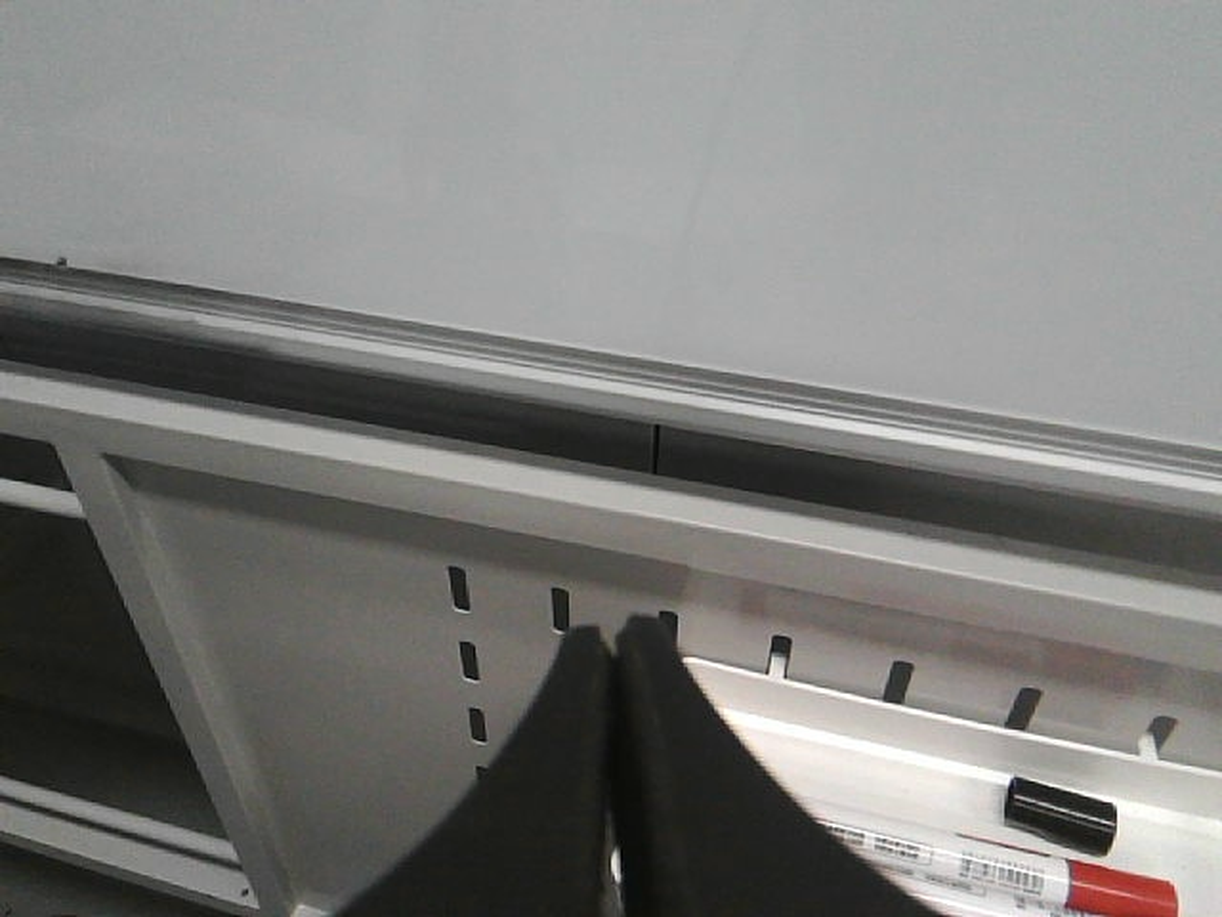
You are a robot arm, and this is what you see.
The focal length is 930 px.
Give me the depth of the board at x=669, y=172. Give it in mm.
232 millimeters
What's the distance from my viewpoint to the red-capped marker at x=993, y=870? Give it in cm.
29.9 centimeters
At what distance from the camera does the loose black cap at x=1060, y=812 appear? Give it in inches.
12.3 inches
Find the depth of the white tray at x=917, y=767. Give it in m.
0.332 meters
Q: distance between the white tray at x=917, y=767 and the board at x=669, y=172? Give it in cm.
22.7 centimeters
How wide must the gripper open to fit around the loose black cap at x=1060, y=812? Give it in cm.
1.7 centimeters
